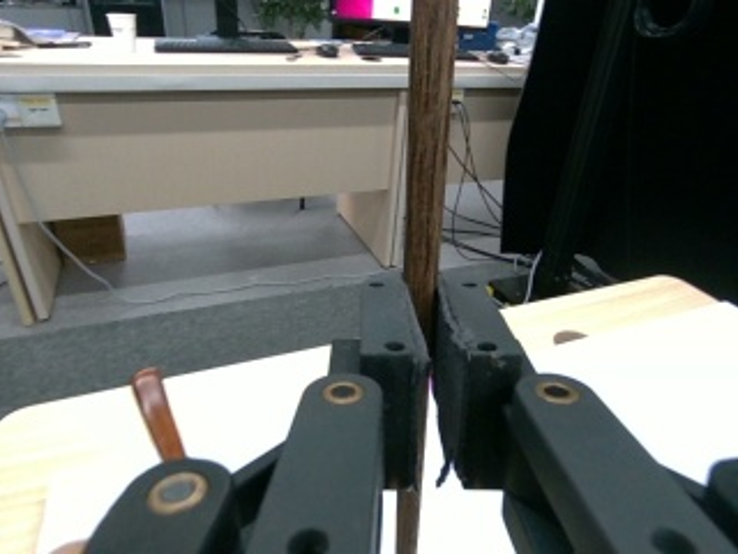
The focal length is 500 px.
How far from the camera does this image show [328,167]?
166.5 centimetres

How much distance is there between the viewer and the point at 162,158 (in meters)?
1.445

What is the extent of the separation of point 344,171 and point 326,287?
0.418 metres

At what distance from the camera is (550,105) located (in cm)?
149.9

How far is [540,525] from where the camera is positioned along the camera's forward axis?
68 millimetres

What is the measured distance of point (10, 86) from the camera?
1207 mm

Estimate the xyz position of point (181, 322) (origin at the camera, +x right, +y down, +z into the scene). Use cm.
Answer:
(-59.8, 14.4, 160.0)

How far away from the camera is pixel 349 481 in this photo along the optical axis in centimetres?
5.5

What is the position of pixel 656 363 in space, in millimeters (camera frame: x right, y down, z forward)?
(287, 87, 492)

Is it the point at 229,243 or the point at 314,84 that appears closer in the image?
the point at 314,84

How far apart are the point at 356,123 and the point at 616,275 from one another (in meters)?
0.977

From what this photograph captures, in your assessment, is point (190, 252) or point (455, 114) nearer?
point (455, 114)

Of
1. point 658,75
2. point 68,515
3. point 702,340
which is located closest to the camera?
point 68,515

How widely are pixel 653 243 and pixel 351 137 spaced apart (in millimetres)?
979

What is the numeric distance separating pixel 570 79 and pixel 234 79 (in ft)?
3.167

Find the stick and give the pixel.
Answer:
(432, 174)

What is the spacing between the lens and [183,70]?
1.331 m

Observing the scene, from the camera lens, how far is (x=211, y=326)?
158.5cm
